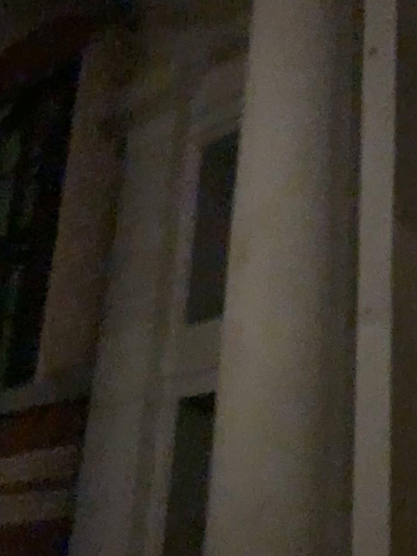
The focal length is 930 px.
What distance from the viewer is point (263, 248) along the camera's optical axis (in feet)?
13.6

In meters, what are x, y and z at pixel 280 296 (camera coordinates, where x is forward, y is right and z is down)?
(4.02, 0.31, 0.08)

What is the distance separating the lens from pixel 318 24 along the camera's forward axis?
4530 millimetres

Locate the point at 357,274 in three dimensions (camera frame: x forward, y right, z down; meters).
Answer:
(4.16, 0.67, -0.02)

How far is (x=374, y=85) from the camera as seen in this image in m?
4.56

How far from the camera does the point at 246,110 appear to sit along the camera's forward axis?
180 inches

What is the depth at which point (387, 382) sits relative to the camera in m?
4.03

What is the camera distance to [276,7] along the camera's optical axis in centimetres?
470

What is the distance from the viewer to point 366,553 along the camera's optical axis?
3667 mm

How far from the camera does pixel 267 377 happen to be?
153 inches

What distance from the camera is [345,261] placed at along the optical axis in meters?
4.15
